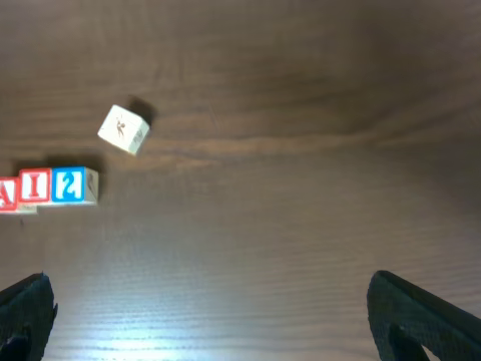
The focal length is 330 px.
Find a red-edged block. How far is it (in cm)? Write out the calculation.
Location: (35, 179)
Endpoints: (35, 168), (35, 204)
Apparent size = 204 − 168 = 36 px
True size ≈ 3.1 cm
Depth = focal length × true size / apparent size = 330 × 3.1 / 36 = 28.4 cm
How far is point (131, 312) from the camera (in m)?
0.29
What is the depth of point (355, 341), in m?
0.27
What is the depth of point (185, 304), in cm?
28.5
